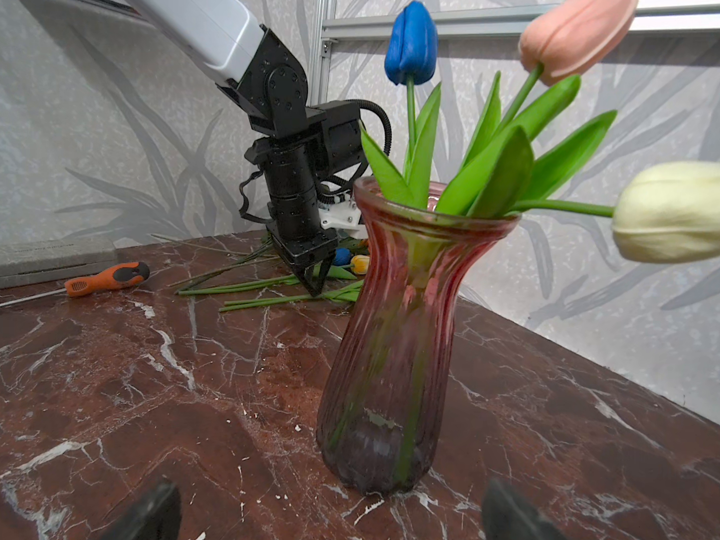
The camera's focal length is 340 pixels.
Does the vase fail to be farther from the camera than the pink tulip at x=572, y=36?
no
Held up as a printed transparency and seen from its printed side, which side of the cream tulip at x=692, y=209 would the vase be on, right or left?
left
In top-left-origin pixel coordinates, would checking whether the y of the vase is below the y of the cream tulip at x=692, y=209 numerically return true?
no
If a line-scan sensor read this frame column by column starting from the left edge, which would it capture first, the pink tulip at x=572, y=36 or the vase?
the vase
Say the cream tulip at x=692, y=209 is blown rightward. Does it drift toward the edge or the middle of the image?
the edge
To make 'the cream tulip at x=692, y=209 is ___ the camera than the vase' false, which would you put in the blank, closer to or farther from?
farther from
